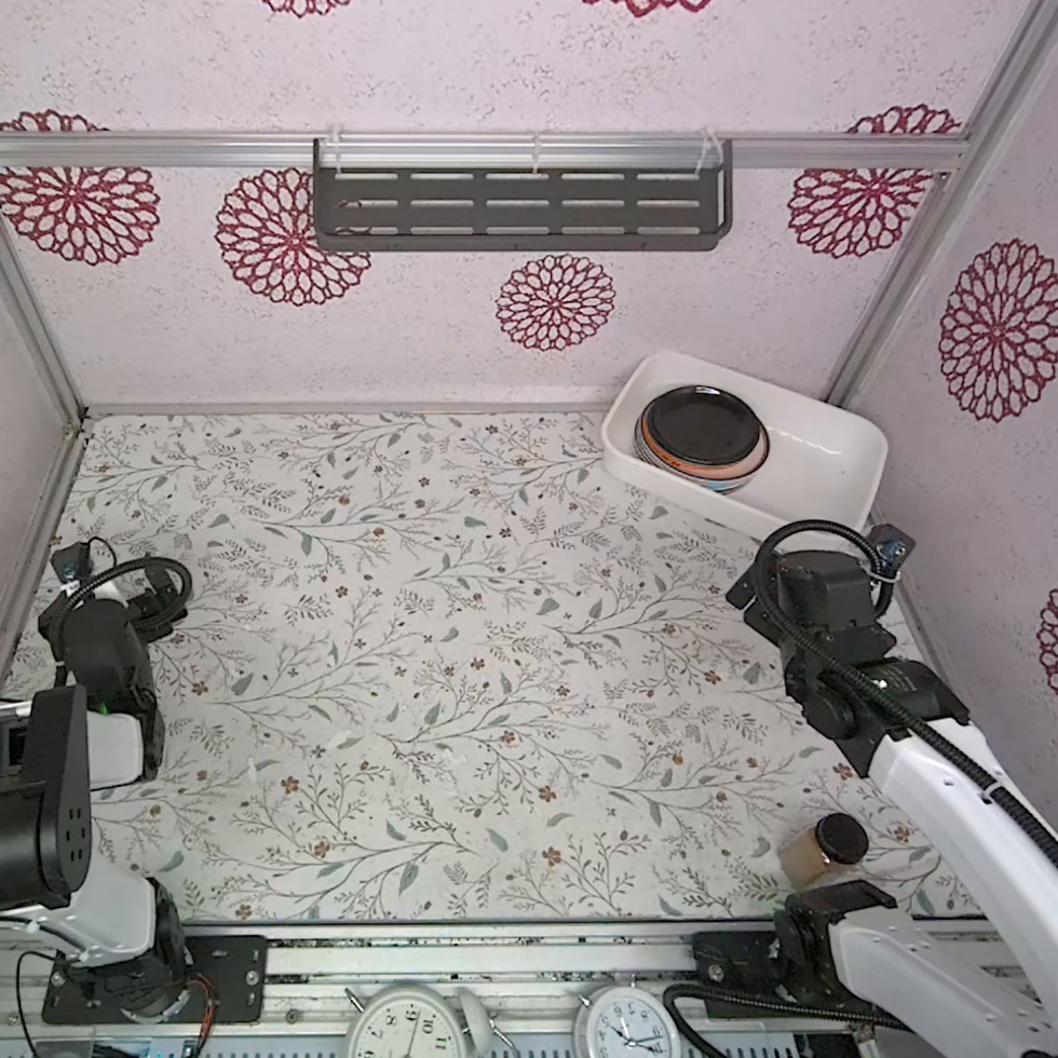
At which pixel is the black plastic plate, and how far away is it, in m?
(702, 423), 1.139 m
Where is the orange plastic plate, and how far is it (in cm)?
(760, 450), 111.9 cm
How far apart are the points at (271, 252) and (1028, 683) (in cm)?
104.8
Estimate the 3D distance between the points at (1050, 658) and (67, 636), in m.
1.012
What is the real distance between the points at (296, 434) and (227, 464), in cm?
11.4
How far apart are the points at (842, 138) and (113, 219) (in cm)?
90.6
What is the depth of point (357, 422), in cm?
123.0
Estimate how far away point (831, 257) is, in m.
1.102
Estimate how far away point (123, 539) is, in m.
1.094
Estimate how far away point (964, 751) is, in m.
0.522
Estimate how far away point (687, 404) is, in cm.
115.1
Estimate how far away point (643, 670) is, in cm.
97.1
